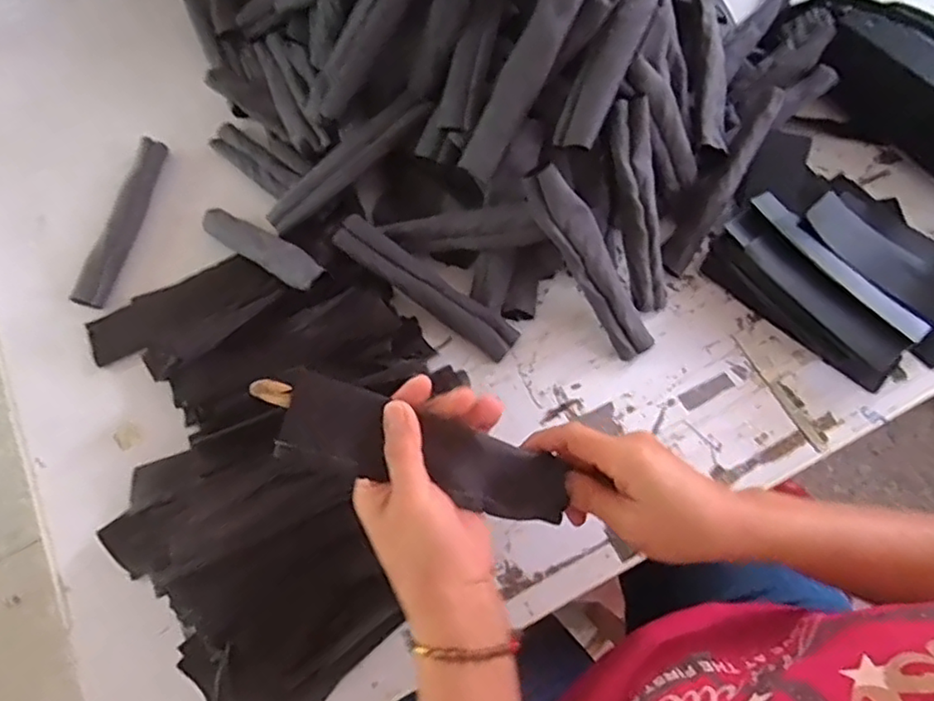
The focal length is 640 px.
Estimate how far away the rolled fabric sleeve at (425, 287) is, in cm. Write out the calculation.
Opposite edges: (340, 226), (510, 347)
Actual size ≈ 19.1 cm
Size in the image = sqrt((510 - 340)^2 + (347 - 226)^2) = 209 px
Depth = focal length * actual size / size in the image = 640 * 19.1 / 209 = 58.5 cm
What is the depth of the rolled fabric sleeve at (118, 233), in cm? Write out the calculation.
Opposite edges: (161, 142), (84, 306)
Actual size ≈ 18.2 cm
Size in the image = sqrt((161 - 84)^2 + (306 - 142)^2) = 181 px
Depth = focal length * actual size / size in the image = 640 * 18.2 / 181 = 64.4 cm
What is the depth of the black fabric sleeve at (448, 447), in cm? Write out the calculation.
Opposite edges: (284, 405), (569, 501)
Actual size ≈ 18.6 cm
Size in the image = sqrt((569 - 284)^2 + (501 - 405)^2) = 301 px
Depth = focal length * actual size / size in the image = 640 * 18.6 / 301 = 39.5 cm
